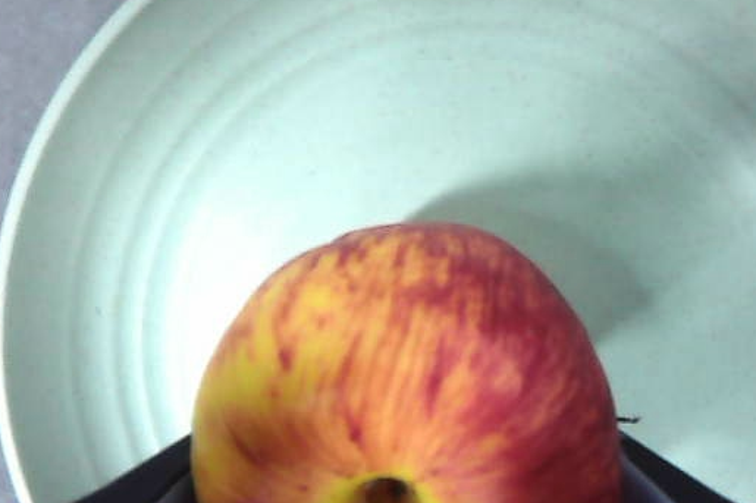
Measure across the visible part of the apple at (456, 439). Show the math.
True span ≈ 6.1 cm
Edges: (193, 439), (618, 439)
Span in pixels = 618 - 193 = 425 px
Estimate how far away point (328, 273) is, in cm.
9.1
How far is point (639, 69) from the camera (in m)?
0.137
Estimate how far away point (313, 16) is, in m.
0.139
